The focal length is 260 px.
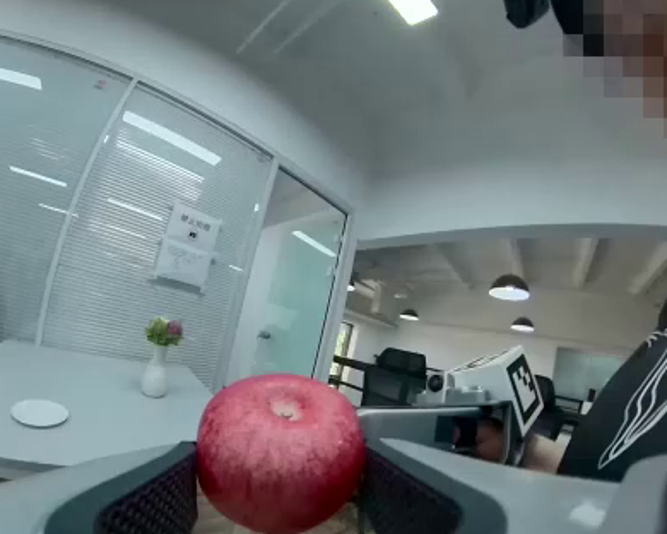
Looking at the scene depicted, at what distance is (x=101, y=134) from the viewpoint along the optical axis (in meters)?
1.09

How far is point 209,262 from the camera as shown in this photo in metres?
1.53

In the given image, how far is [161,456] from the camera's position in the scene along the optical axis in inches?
2.08

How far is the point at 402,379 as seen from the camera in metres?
1.78

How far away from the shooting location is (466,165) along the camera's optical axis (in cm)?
216.8

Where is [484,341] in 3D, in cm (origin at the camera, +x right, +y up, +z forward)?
(312.5, -139.4, 486.1)

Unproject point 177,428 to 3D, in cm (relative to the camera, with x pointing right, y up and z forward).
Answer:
(-45.7, -47.1, 57.5)

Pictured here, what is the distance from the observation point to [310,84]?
2.38 meters

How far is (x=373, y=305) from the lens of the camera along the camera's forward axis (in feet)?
18.51

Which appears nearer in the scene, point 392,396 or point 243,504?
point 243,504

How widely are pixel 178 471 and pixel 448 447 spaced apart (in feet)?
0.57

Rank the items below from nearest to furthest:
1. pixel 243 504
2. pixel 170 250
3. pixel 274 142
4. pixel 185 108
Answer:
pixel 243 504 < pixel 170 250 < pixel 185 108 < pixel 274 142

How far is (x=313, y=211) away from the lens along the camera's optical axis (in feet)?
7.70

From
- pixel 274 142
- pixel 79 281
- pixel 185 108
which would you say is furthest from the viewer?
pixel 274 142

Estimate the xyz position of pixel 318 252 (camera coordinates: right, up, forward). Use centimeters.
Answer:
(-12.9, 13.4, 235.8)

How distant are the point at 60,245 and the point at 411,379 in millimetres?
2356

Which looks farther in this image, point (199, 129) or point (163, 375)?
point (199, 129)

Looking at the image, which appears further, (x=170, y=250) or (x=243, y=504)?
(x=170, y=250)

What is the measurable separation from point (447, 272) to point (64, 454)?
5.52 m

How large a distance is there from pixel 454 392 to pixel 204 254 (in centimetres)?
160.5

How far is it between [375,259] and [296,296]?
3.32 meters

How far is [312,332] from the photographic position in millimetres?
2220

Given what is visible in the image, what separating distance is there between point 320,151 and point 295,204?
618 millimetres
